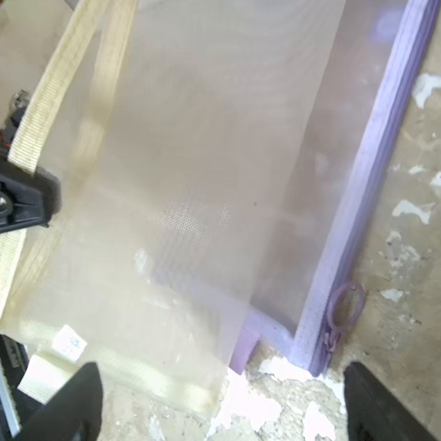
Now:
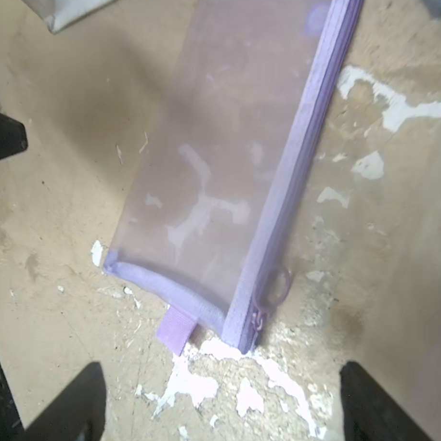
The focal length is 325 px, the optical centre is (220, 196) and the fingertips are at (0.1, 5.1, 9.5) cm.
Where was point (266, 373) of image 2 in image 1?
[338, 398]
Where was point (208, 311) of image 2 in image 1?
[271, 328]
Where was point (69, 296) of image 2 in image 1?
[110, 306]
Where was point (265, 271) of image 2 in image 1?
[338, 287]
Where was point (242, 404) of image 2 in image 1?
[310, 430]
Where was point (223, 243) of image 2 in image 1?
[284, 257]
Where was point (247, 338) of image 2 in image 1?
[319, 359]
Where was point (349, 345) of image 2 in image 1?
[435, 371]
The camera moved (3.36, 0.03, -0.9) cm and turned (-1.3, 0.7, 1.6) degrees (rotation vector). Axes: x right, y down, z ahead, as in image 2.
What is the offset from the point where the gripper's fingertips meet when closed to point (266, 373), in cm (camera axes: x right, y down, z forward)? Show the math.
Same point in image 1: (338, 398)
Lens distortion: small
Without the rotation = (338, 398) rotated by (1.3, -0.7, -1.6) degrees = (337, 384)
Disparity in x = 337 - 266 = 71 px
Pixels from centre = 337 - 220 = 117 px
Depth = (focal length * move right - pixels from centre * move ahead) / disparity = (325 * 3.36 - 117 * (-0.9)) / 71 = (1092 - (-105.3)) / 71 = 1197.3 / 71 = 16.9 cm
Right of the camera: about 2.4 cm
Down from the camera: about 8.6 cm
From the fingertips = (right, down, depth) - fingertips = (2.4, 8.6, 16.9) - (0.1, 5.1, 9.5) = (2.3, 3.5, 7.4) cm
If I closed now, would that point be between the fingertips? no
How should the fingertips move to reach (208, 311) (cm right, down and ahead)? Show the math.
Same point in image 1: (271, 328)
Lens distortion: small
Without the rotation = (271, 328) rotated by (1.3, -0.7, -1.6) degrees = (270, 318)
Disparity in x = 270 - 208 = 62 px
Pixels from centre = 270 - 220 = 50 px
Depth = (focal length * move right - pixels from centre * move ahead) / disparity = (325 * 3.36 - 50 * (-0.9)) / 62 = (1092 - (-45)) / 62 = 1137 / 62 = 18.3 cm
Right of the camera: about -0.7 cm
Down from the camera: about 6.1 cm
From the fingertips = (right, down, depth) - fingertips = (-0.7, 6.1, 18.3) - (0.1, 5.1, 9.5) = (-0.8, 1.0, 8.8) cm
If I closed now, would that point be between the fingertips? no
